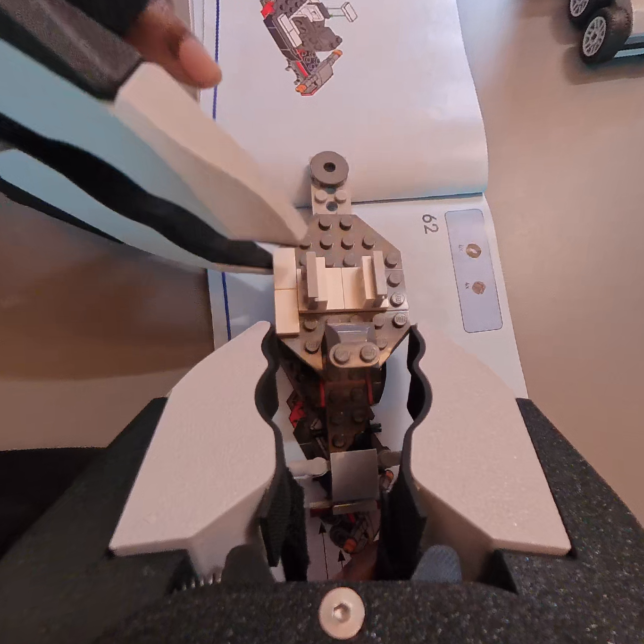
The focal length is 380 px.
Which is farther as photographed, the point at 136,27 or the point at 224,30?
the point at 224,30

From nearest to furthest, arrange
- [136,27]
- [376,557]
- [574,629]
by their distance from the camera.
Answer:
[574,629], [136,27], [376,557]

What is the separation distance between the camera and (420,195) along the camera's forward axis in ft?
0.574

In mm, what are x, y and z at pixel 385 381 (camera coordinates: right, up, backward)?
(27, -26, -154)

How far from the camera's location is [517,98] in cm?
18.9

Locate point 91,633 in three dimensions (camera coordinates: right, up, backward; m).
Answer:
(-0.030, -0.042, -0.050)

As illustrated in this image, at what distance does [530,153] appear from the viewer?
18.0cm

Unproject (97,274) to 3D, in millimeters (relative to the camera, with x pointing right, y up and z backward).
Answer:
(-94, 18, -172)

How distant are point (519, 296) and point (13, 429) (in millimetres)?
214

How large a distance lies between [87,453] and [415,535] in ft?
0.422

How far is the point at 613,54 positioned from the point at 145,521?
262mm

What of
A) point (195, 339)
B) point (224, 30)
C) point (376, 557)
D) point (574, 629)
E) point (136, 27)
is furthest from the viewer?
point (224, 30)

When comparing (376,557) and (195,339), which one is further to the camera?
(195,339)

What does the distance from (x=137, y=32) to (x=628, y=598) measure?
0.157m

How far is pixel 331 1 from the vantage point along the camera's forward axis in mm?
205

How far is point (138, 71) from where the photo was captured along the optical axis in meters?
0.092

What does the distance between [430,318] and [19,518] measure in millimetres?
163

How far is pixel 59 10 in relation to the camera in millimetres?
85

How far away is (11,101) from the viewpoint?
0.328ft

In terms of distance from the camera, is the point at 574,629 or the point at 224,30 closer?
the point at 574,629

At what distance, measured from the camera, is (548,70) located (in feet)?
0.631

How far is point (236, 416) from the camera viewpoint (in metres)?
0.087

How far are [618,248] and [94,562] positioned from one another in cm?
21.3
